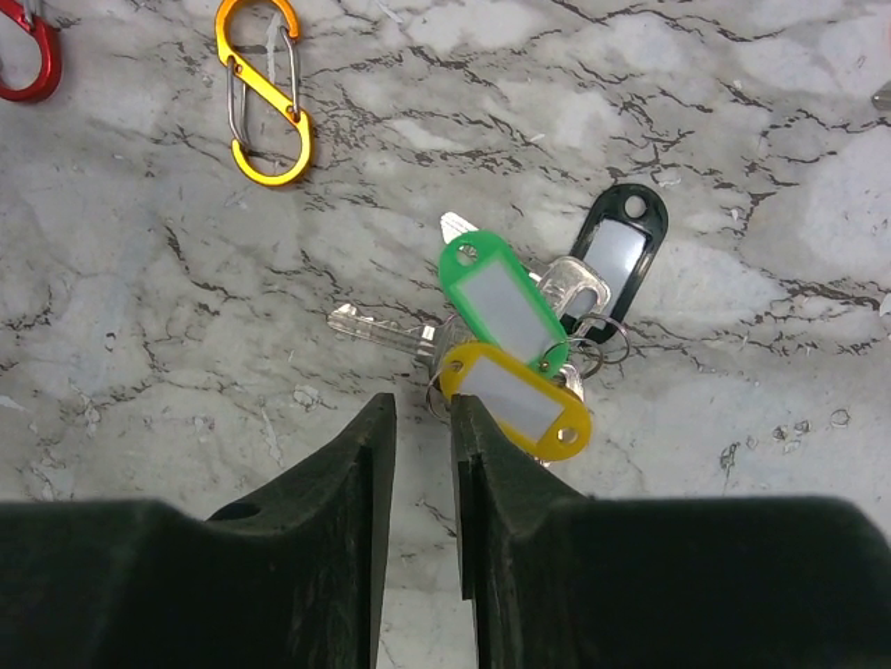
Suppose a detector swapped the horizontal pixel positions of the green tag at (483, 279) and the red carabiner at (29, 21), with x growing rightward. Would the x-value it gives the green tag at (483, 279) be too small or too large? Too small.
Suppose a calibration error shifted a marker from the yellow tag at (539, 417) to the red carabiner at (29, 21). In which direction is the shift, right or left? Left.
